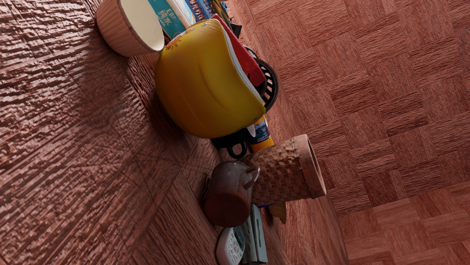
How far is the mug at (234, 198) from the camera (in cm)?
66.1
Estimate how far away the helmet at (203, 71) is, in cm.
61.9
